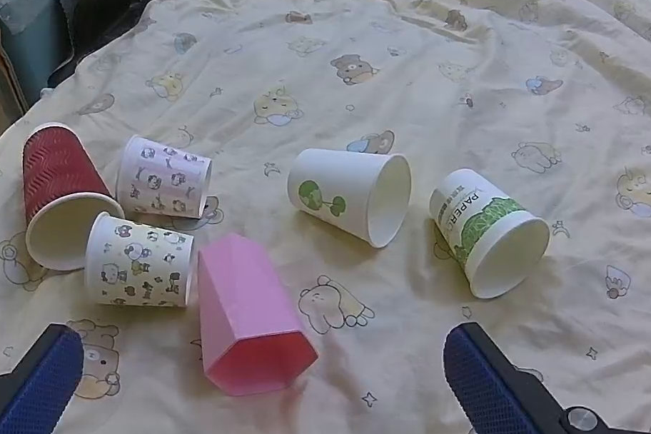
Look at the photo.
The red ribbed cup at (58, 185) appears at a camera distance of 0.322 metres.
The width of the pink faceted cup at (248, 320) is 0.058 metres.
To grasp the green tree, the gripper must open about 0.060 metres.
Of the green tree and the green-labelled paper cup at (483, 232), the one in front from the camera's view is the green-labelled paper cup.
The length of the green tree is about 0.099 metres.
